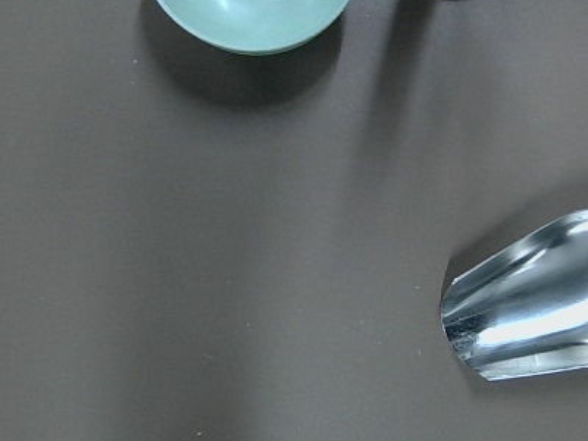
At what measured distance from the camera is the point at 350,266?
452 mm

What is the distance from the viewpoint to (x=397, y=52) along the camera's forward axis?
46.2 centimetres

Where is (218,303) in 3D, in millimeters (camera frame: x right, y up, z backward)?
(-49, -55, -452)

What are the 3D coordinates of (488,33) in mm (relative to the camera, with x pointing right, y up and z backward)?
(135, 130, -462)

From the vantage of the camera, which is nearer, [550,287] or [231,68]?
[550,287]

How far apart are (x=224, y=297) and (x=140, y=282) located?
0.180ft

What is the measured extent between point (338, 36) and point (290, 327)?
200mm

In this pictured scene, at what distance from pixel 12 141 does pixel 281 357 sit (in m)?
0.23

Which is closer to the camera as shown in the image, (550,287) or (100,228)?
(550,287)

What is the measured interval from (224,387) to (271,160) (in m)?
0.15

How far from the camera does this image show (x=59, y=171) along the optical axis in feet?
1.51

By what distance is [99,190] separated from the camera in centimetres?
45.9

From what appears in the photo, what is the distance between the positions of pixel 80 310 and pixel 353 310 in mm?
177

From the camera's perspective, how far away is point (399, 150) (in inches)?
18.01

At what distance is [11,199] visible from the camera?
0.46m

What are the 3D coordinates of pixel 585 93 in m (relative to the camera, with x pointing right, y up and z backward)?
(0.203, 0.089, -0.458)

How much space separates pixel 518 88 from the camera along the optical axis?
459mm

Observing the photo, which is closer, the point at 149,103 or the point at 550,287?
the point at 550,287

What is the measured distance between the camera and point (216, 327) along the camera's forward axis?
0.45 meters

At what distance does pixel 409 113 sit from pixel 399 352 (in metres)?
0.16

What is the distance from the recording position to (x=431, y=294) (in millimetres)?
450
